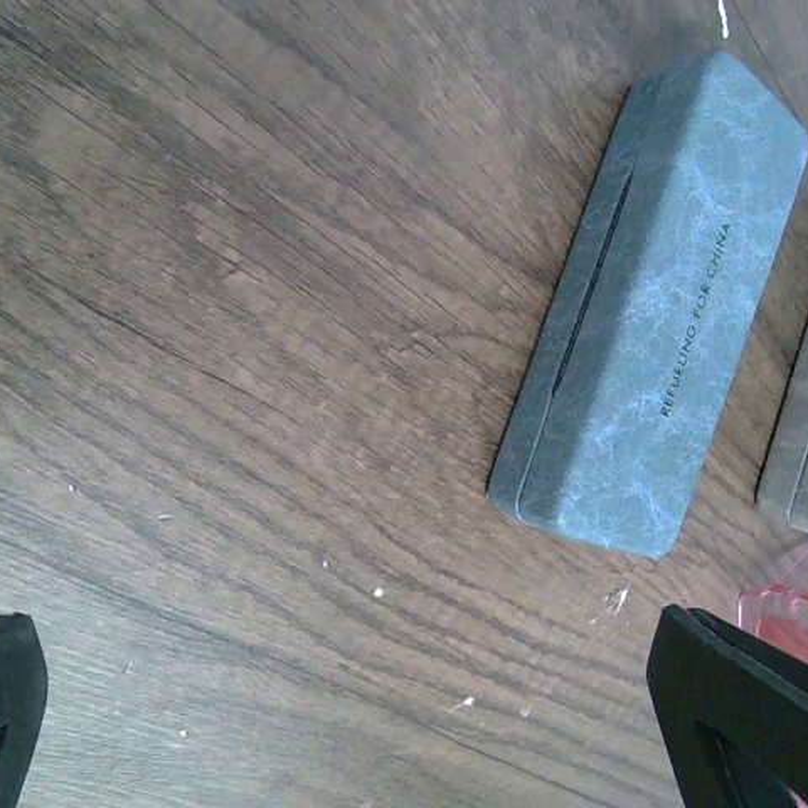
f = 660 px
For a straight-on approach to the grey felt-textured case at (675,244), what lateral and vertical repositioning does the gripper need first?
Right by 0.103 m, then up by 0.032 m
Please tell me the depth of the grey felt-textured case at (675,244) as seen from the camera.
Approximately 0.205 m
